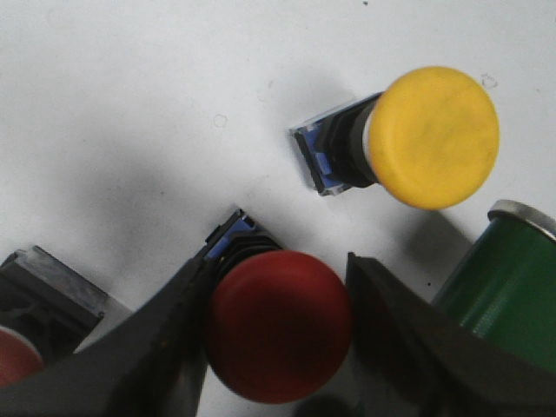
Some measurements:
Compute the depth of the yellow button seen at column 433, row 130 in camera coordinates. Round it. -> ~11 centimeters
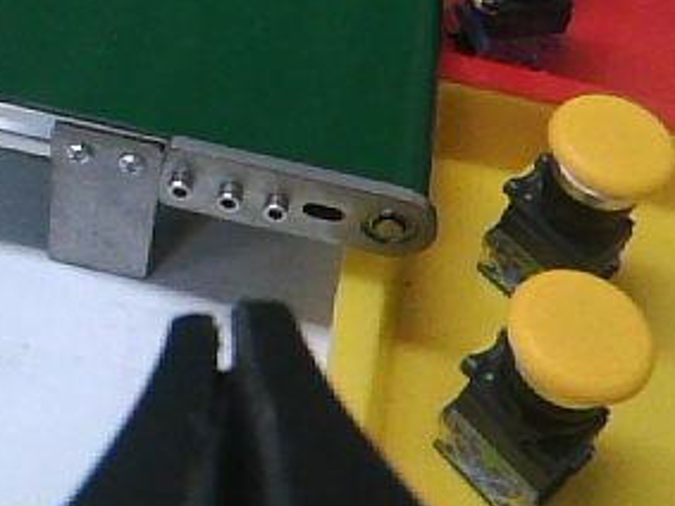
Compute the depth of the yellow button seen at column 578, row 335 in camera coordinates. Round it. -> ~30 centimeters
